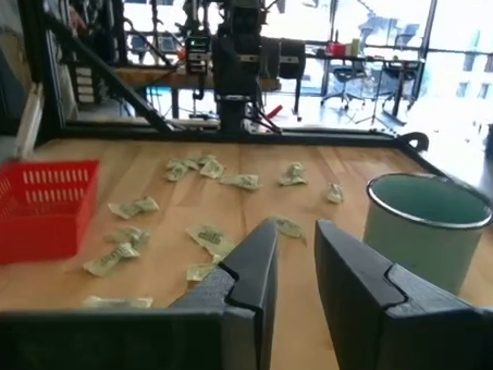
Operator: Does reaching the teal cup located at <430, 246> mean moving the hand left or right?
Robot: Right
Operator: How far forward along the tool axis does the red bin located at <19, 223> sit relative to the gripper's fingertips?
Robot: 0.195 m
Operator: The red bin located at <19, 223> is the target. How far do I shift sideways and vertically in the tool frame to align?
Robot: Left: 0.243 m and down: 0.098 m
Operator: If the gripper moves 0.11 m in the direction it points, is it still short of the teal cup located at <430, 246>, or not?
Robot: Yes
